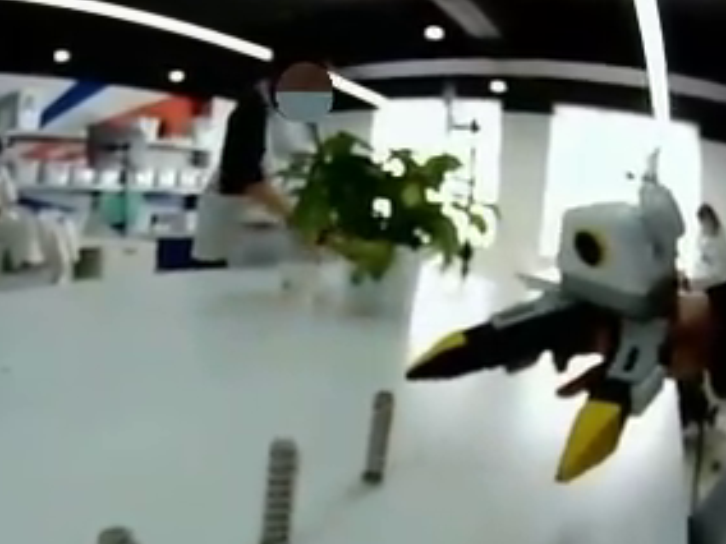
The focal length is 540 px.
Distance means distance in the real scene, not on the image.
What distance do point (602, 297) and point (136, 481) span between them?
1.029ft

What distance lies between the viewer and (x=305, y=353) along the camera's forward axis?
632 mm

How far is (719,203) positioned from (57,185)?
5.570 metres

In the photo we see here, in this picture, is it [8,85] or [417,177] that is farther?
[8,85]

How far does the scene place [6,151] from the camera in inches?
154.79

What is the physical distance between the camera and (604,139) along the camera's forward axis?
13.964 feet

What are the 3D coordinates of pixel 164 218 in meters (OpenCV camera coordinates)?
(-1.734, -0.537, 4.617)

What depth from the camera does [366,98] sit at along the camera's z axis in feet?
18.155

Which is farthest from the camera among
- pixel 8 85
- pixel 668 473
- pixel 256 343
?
pixel 8 85

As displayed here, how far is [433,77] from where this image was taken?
5.244 m

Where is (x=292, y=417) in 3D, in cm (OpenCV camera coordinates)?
(-5.6, 11.5, 41.5)

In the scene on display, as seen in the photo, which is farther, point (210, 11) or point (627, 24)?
point (210, 11)

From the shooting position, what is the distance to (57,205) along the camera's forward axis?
4206 millimetres

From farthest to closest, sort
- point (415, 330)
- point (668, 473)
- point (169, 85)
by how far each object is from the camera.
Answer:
1. point (169, 85)
2. point (415, 330)
3. point (668, 473)

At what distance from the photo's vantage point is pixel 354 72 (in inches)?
214.17

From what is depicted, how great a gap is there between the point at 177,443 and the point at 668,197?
0.368m

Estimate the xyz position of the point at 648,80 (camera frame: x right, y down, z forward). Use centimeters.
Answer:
(235.4, -172.6, 387.9)

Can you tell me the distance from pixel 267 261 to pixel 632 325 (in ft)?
4.487

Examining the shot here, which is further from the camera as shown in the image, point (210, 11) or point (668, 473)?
point (210, 11)

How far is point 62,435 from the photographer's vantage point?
1.074ft

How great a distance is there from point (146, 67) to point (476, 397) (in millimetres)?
5318

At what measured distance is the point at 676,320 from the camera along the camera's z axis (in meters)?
0.317

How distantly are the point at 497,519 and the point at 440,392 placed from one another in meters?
0.251
